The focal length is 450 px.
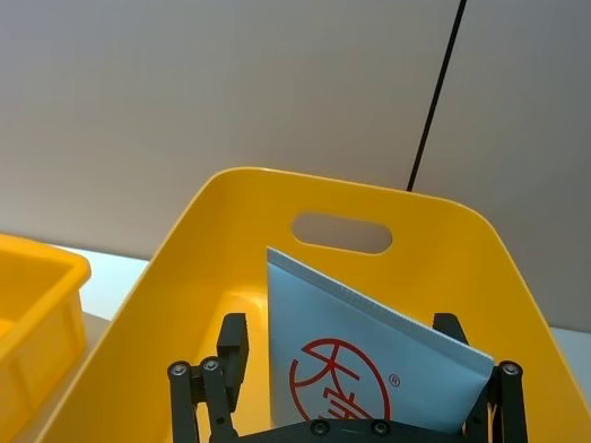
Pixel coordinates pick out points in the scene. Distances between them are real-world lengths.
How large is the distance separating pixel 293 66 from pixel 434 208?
146mm

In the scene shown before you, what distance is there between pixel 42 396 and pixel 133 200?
168 mm

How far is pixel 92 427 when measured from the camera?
0.574 feet

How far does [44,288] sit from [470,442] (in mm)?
287

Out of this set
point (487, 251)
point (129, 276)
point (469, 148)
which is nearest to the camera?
point (487, 251)

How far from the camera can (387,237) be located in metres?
0.372

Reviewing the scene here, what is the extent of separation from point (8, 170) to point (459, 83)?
1.205 feet

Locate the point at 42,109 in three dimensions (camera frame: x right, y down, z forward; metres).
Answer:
(-0.194, -0.086, 0.350)

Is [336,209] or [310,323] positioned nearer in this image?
[310,323]

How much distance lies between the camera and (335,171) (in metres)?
0.349

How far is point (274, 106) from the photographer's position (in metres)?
0.328

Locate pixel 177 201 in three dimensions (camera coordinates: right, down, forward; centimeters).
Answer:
(-9.9, -1.6, 38.0)

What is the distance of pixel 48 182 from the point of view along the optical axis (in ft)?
1.266

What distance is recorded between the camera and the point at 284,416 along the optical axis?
6.36 inches

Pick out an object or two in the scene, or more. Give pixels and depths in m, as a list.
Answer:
- tube (367, 358): 0.137 m

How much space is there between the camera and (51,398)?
284 millimetres

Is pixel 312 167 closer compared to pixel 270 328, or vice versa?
pixel 270 328

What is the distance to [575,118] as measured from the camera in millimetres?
302
